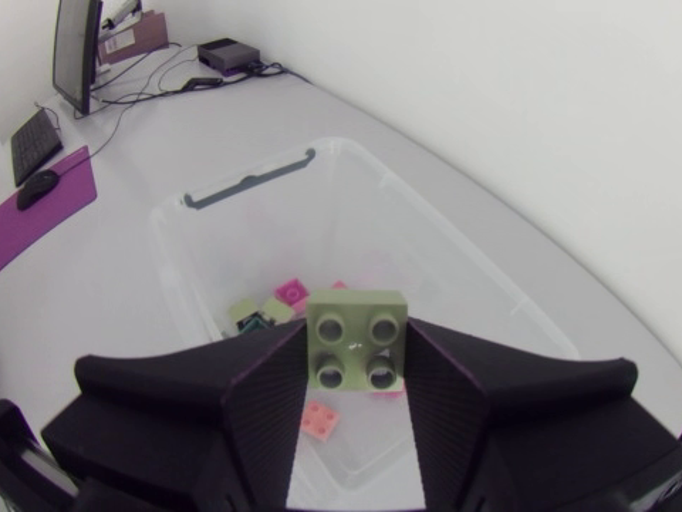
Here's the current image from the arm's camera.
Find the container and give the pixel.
(395, 253)

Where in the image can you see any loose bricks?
(291, 293)

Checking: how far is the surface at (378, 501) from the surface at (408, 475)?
Around 0.040m.

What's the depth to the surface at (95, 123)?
It's 0.621m away.

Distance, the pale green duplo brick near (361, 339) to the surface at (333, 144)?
I get 0.217m.

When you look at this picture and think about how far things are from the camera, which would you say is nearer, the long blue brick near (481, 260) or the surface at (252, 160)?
I don't see the long blue brick anywhere in the frame.

